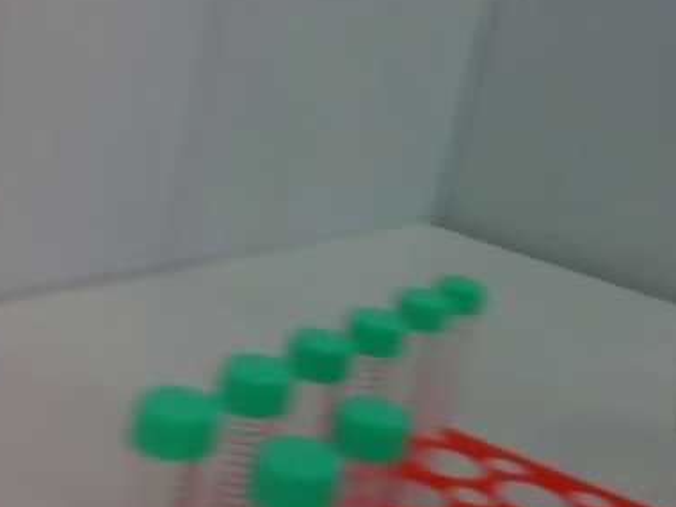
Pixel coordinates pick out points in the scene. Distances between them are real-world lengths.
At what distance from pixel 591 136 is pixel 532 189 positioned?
76 millimetres

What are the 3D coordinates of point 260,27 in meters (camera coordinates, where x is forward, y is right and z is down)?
(0.731, -0.052, -0.152)

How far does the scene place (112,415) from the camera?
528mm

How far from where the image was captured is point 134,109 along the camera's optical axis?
0.663 metres

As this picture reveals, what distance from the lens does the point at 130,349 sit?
0.609 m

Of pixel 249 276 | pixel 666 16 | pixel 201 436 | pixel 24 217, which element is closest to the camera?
pixel 201 436

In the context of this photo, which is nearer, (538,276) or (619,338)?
(619,338)

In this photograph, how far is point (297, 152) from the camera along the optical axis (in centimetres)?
82.2

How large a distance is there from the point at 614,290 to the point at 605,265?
0.032 meters

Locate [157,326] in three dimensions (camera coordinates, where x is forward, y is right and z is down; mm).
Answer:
(648, -105, 43)

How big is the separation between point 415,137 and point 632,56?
0.670 ft

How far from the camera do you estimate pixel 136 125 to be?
0.670 m

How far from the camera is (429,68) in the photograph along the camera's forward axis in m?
0.937

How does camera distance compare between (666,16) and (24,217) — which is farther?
(666,16)

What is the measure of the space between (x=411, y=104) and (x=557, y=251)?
0.201 metres

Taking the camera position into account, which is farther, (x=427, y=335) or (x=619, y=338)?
(x=619, y=338)

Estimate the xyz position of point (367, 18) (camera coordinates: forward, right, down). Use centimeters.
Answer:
(83.1, 2.2, -18.1)

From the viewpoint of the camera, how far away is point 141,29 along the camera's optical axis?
2.109 feet

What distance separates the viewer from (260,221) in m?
0.815

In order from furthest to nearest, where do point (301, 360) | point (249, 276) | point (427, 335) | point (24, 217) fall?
1. point (249, 276)
2. point (24, 217)
3. point (427, 335)
4. point (301, 360)

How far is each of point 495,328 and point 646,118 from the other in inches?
11.25

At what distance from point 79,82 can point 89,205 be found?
0.265 feet

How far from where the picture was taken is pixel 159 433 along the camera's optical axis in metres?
0.279
